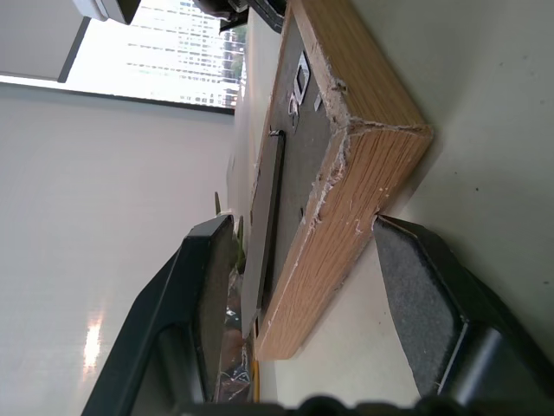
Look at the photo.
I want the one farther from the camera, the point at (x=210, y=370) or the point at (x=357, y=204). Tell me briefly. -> The point at (x=357, y=204) is more distant.
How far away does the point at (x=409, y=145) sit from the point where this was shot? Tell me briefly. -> Its depth is about 8.7 cm.
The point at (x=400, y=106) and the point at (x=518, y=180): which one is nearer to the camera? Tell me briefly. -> The point at (x=518, y=180) is nearer the lens.
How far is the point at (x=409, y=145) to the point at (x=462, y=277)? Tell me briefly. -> 3.6 cm or so.
